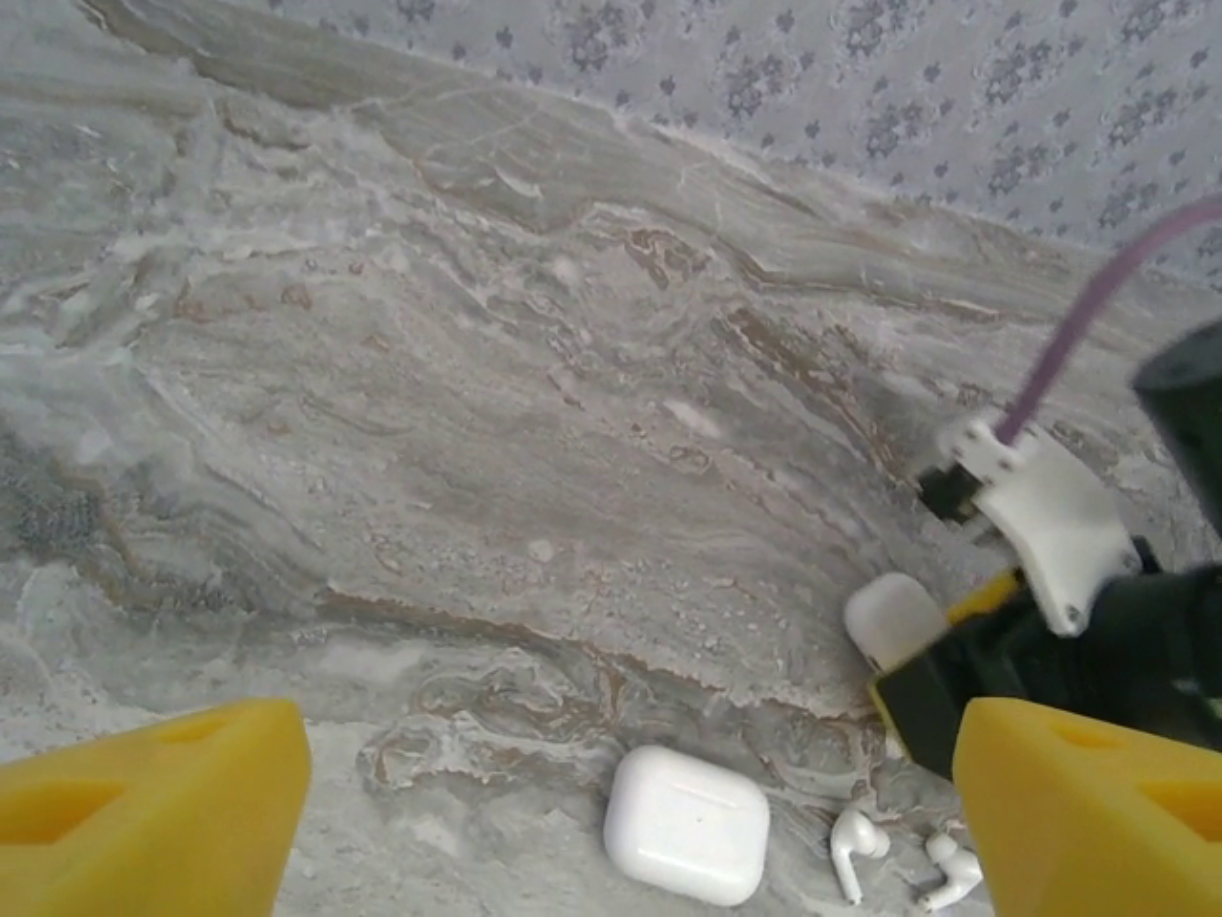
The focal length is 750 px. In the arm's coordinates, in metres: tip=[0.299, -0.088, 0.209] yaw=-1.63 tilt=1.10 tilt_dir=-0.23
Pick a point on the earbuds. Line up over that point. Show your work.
Earbuds: pixel (852, 845)
Spot straight below the gripper: (442, 897)
Gap right in the picture ≈ 0.151 m
Gap up in the picture ≈ 0.022 m
Picture right, in the arm's axes = (cos(yaw), sin(yaw)) = (cos(-1.63), sin(-1.63)) = (-0.059, -0.998)
Picture up, in the arm's axes = (-sin(yaw), cos(yaw)) = (0.998, -0.059)
Move = gap right * picture right + gap up * picture up = 0.151 * (-0.059, -0.998) + 0.022 * (0.998, -0.059) = (0.013, -0.152) m
Goal = tip + move = (0.299, -0.088) + (0.013, -0.152) = (0.312, -0.240) m
Distance to move = sqrt(0.013^2 + (-0.152)^2) = 0.153 m
Lined up already (within 0.02 m)? 0.153 >= 0.02, so no
